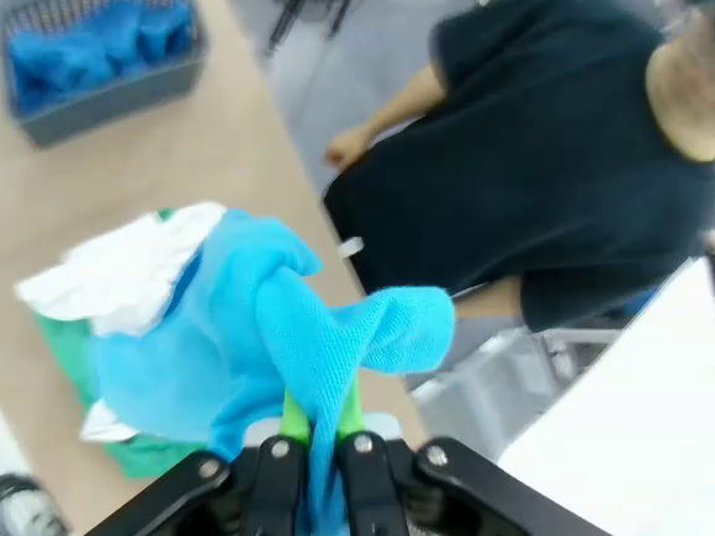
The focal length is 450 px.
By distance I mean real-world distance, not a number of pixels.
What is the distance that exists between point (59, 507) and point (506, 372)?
1830 mm

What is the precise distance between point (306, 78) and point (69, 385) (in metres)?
1.526

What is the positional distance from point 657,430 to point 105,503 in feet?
4.626

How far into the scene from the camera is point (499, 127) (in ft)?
1.862

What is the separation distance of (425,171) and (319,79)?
1242mm

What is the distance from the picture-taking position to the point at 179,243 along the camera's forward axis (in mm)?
578

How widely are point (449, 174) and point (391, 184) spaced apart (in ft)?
0.452

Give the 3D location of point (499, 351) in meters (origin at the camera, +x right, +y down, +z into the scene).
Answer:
(0.643, 0.375, 1.934)

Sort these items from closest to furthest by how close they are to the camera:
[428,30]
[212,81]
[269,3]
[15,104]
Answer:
1. [15,104]
2. [212,81]
3. [269,3]
4. [428,30]

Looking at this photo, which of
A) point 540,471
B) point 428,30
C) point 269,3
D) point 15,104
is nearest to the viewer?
point 15,104

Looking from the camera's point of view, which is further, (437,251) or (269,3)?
(269,3)

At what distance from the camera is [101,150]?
592 mm

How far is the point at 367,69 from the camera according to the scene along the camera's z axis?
1.842 meters

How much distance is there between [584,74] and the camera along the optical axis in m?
0.469

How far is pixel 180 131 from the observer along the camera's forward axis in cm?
64.5

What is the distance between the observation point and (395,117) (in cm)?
79.3

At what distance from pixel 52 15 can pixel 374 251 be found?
733 millimetres

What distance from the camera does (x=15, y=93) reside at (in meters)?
0.476

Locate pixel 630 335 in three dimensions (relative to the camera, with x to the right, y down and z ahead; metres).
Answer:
(0.730, 0.176, 1.036)

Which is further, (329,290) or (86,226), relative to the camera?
(329,290)

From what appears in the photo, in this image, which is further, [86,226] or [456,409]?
[456,409]

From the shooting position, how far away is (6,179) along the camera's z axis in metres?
0.524

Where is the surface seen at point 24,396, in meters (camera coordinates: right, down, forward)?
(-0.480, 0.182, 0.500)
